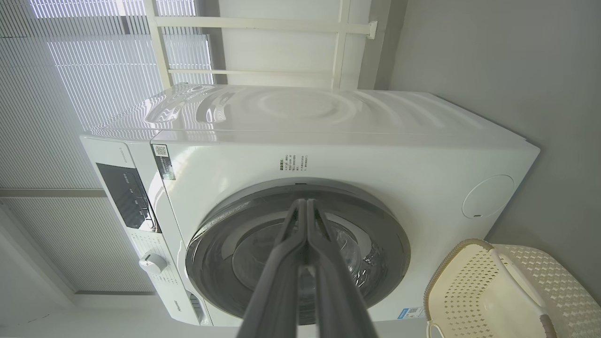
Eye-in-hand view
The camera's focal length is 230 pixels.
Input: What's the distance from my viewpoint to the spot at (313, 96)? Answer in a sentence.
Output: It's roughly 604 millimeters from the lens.
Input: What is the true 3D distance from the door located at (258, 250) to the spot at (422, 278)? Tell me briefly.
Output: Around 406 millimeters.
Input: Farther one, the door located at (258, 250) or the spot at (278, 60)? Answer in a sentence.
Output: That would be the spot at (278, 60).
